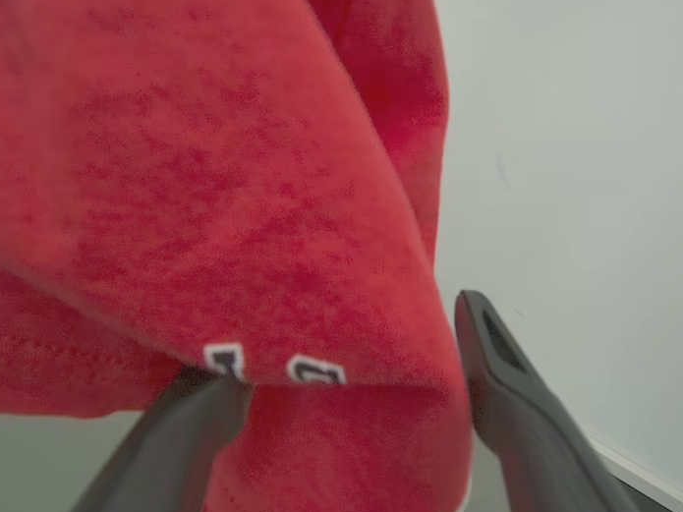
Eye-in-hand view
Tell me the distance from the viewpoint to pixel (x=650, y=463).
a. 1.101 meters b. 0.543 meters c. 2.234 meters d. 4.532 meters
b. 0.543 meters
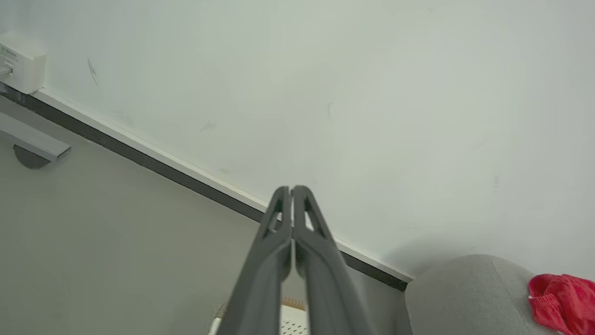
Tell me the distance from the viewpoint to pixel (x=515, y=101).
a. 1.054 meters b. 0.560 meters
b. 0.560 meters
